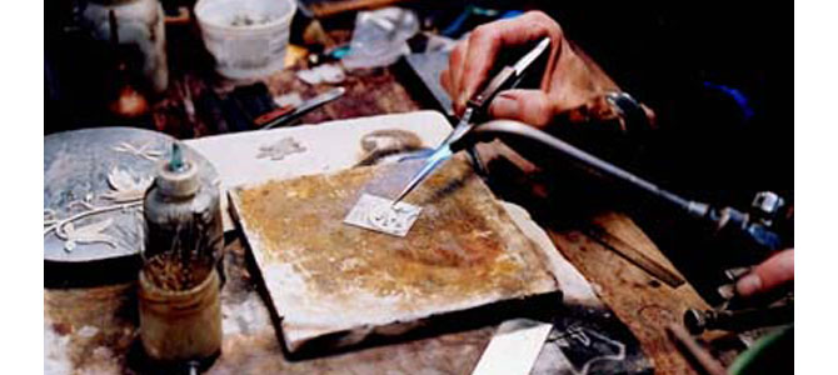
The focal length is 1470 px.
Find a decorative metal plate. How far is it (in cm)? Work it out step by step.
Position in the image: (100, 191)
Edges: (44, 260), (151, 131)
Size in the image = √((151 − 44)² + (260 − 131)²) = 168 px
Physical size ≈ 11.9 cm
Depth = focal length × physical size / size in the image = 1470 × 11.9 / 168 = 104.1 cm
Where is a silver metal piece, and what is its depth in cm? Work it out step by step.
Position in the image: (383, 215)
Edges: (349, 211), (415, 219)
Size in the image = √((415 − 349)² + (219 − 211)²) = 66 px
Physical size ≈ 4.7 cm
Depth = focal length × physical size / size in the image = 1470 × 4.7 / 66 = 104.7 cm
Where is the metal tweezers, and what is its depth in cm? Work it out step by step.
Position in the image: (473, 109)
Edges: (393, 205), (544, 38)
Size in the image = √((544 − 393)² + (205 − 38)²) = 225 px
Physical size ≈ 16.6 cm
Depth = focal length × physical size / size in the image = 1470 × 16.6 / 225 = 108.5 cm
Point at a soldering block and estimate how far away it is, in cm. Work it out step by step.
Position in the image: (383, 265)
Edges: (250, 250), (548, 258)
Size in the image = √((548 − 250)² + (258 − 250)²) = 298 px
Physical size ≈ 20.2 cm
Depth = focal length × physical size / size in the image = 1470 × 20.2 / 298 = 99.6 cm
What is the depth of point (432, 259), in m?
0.997
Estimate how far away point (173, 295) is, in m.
0.900
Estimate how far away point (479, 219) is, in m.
1.034
